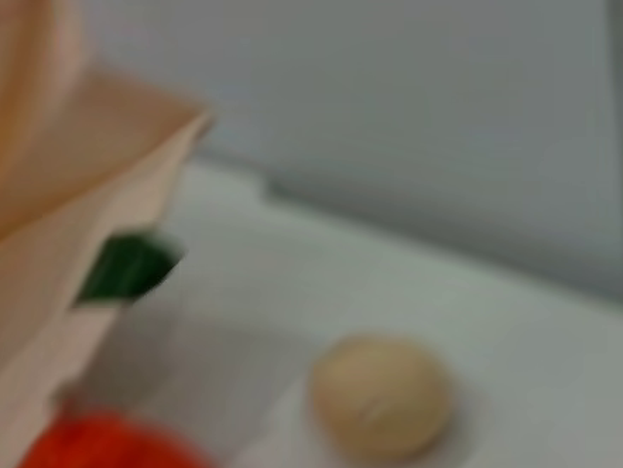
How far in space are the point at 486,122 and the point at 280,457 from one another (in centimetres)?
22.0

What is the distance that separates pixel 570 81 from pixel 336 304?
177 mm

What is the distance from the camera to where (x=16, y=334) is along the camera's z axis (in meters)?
0.41

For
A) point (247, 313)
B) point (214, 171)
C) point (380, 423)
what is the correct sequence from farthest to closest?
point (214, 171), point (247, 313), point (380, 423)

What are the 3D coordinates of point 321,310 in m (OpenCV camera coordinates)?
(0.006, 0.044, 0.491)

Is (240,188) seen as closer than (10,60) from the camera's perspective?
No

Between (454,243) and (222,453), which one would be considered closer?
(222,453)

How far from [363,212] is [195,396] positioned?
205 millimetres

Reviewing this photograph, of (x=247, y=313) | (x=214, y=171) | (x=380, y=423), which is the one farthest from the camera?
(x=214, y=171)

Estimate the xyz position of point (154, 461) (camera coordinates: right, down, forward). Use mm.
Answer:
(-59, 86, 329)

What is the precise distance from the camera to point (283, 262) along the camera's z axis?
545 mm

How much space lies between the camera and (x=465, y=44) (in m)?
0.47

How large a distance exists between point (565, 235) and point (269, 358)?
18.3 centimetres

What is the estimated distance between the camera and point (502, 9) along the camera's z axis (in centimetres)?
44.0

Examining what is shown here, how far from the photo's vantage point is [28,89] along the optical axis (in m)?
0.41

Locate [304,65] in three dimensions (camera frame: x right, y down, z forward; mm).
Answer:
(-5, -111, 561)

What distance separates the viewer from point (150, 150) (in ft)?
1.43

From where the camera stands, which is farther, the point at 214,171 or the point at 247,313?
the point at 214,171

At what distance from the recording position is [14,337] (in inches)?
16.23

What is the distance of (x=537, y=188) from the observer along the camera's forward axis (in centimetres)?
48.6

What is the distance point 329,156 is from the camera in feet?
1.93

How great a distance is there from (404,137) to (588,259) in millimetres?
132

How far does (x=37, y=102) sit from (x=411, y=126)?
0.734 ft
